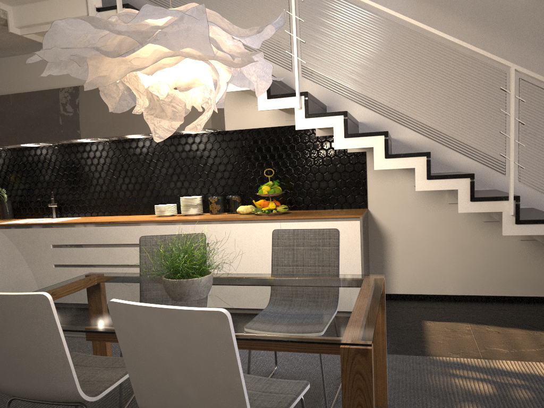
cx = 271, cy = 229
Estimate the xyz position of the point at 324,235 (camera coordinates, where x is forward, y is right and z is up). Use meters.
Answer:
(2.86, 0.32, -0.03)

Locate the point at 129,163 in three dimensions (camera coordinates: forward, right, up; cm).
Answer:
(506, -154, 72)

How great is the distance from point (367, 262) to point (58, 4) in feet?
11.5

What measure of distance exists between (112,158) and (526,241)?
4.18m

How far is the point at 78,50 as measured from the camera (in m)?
1.77

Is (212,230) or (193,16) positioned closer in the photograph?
(193,16)

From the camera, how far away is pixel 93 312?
80.1 inches

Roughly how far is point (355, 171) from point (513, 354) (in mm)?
2073

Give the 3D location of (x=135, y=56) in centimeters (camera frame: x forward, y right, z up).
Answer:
(186, -54, 69)

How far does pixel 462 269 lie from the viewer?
14.1 feet

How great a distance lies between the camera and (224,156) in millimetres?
4763

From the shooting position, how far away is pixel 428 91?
3306 millimetres

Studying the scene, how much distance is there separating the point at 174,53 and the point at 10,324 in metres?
1.13

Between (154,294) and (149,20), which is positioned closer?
(149,20)

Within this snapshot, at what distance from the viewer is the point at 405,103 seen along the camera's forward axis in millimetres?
3356

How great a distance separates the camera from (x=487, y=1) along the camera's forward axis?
397 cm

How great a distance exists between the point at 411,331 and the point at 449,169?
1.53 metres

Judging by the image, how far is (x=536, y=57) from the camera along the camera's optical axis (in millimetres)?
3921

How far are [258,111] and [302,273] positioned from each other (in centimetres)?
227

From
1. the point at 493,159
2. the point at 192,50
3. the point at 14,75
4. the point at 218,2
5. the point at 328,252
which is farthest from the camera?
the point at 14,75

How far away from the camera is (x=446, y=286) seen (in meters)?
4.36

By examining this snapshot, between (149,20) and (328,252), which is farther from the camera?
(328,252)

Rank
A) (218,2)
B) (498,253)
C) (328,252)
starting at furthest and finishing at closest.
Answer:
(498,253) > (218,2) > (328,252)
